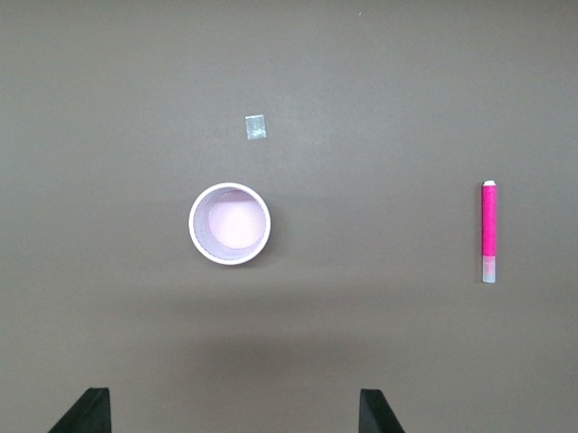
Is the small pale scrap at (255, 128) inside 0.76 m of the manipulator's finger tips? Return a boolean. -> true
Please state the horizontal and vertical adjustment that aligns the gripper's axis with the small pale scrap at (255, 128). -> 0.001 m right, 0.169 m up
